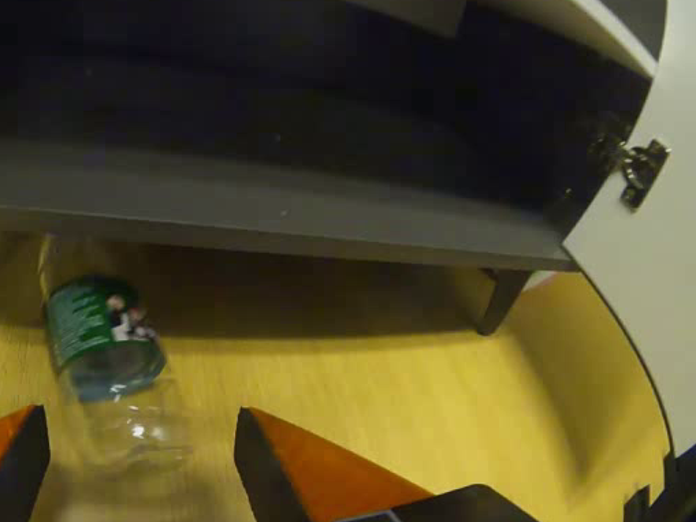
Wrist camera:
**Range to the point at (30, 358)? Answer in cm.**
19 cm.

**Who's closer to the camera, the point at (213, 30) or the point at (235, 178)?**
The point at (235, 178).

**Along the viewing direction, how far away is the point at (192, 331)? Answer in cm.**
27 cm.

